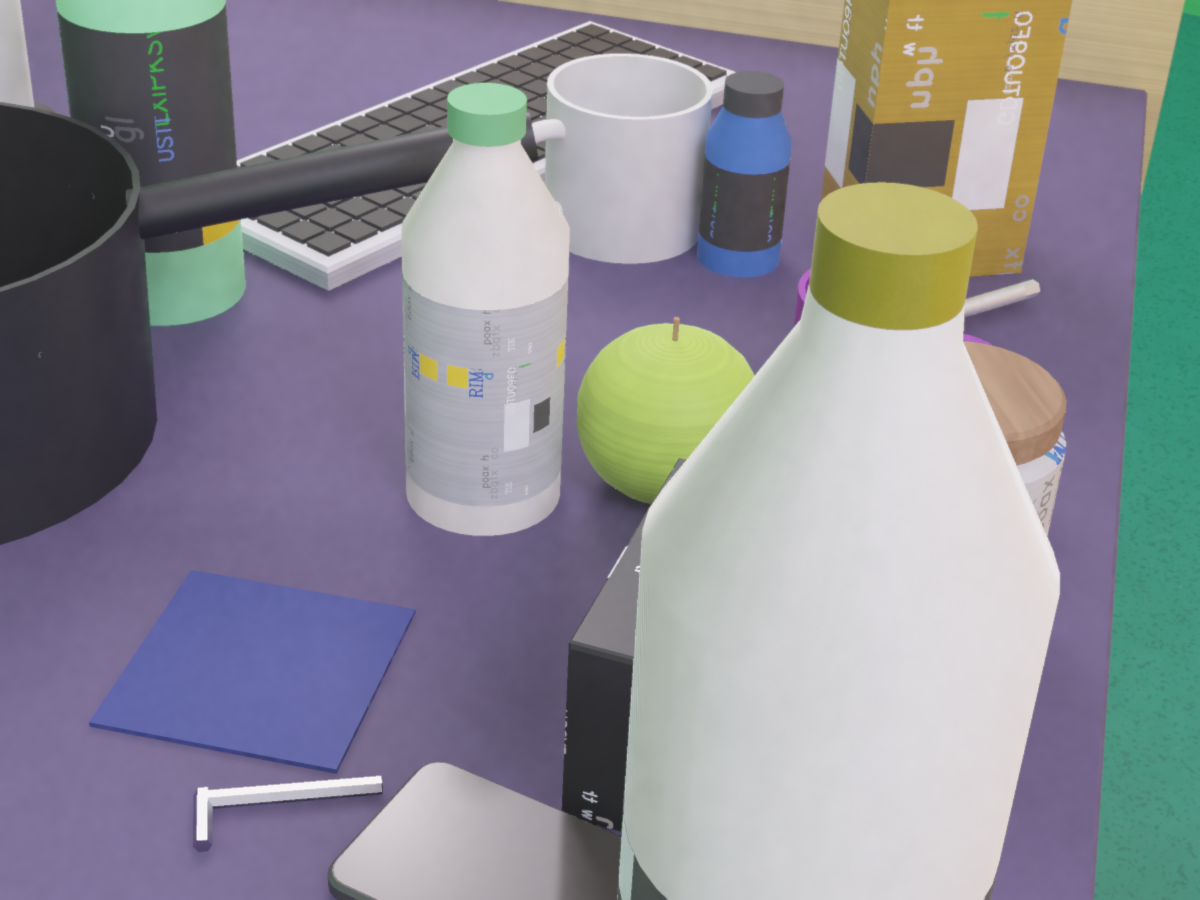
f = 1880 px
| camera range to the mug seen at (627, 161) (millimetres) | 961 |
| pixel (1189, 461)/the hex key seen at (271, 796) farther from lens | pixel (1189, 461) |
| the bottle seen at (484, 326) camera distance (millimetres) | 731 |
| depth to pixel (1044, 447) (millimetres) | 681 |
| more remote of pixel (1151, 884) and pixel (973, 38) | pixel (1151, 884) |
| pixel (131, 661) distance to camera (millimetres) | 708 |
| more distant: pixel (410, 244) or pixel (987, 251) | pixel (987, 251) |
